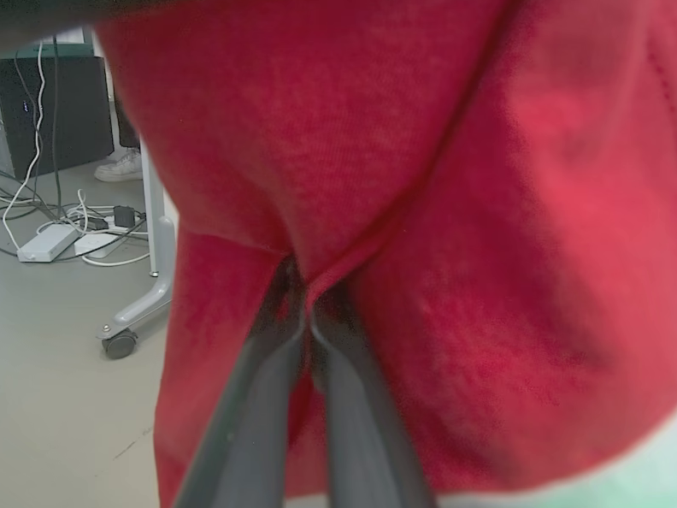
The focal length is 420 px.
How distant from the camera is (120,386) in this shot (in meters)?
0.760

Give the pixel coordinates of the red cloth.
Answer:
(451, 154)

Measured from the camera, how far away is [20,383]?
0.735 metres

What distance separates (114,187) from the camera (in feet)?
5.259

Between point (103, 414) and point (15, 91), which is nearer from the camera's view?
point (103, 414)

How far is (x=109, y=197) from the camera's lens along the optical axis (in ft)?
4.943

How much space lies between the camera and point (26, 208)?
1380mm

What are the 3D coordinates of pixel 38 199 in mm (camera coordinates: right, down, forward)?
(-1090, -198, 1434)

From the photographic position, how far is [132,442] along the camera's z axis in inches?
26.07

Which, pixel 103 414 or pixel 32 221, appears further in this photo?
pixel 32 221

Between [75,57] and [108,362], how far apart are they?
1.411 metres

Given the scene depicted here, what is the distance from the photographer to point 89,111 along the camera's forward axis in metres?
1.757

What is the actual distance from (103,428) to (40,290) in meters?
0.511

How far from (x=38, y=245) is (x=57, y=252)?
0.189ft

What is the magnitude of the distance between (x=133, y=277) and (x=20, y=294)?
0.263 m

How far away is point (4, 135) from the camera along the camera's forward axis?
145.2cm

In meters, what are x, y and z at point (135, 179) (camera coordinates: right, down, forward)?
(-0.853, -0.315, 1.695)

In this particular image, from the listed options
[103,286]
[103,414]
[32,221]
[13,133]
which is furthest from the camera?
[13,133]

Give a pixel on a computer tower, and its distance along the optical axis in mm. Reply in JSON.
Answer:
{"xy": [79, 112], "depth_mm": 1720}
